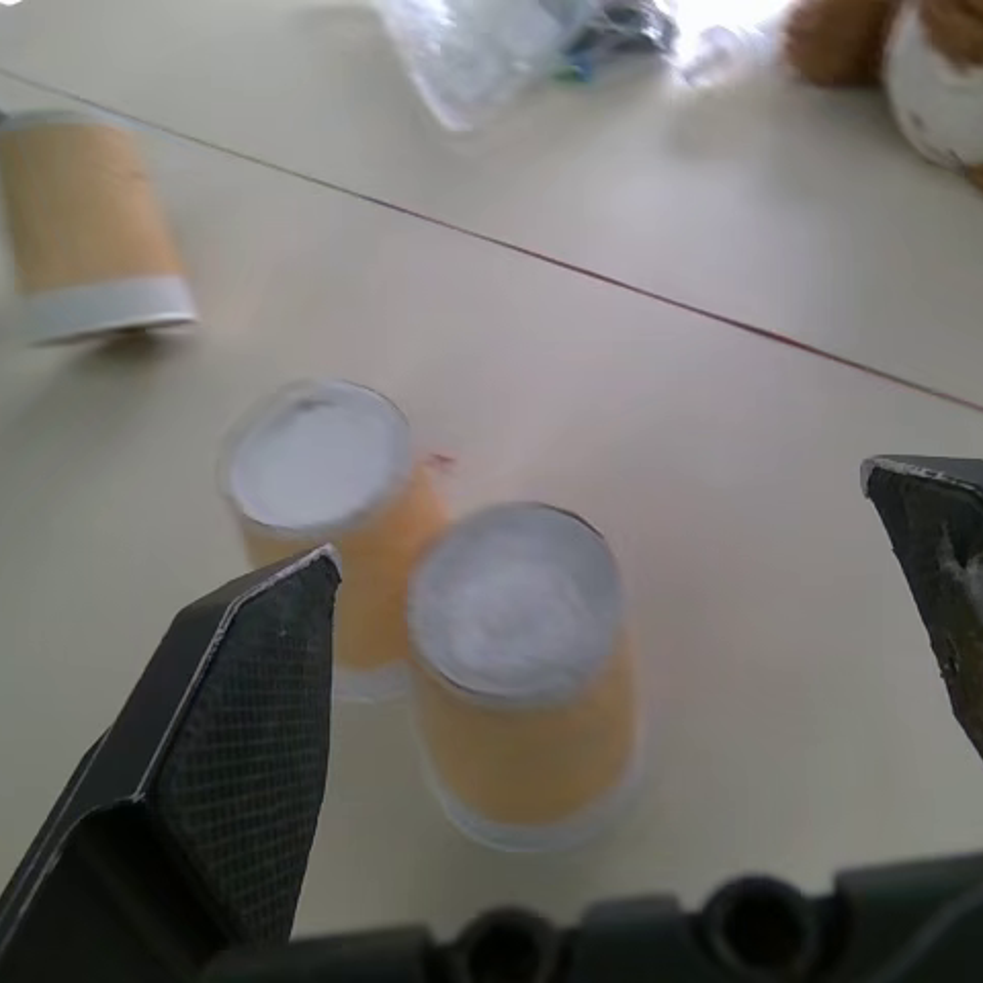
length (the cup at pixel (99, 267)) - 3.6 inches
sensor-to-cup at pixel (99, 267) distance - 12.6 inches
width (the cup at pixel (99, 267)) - 2.2 inches
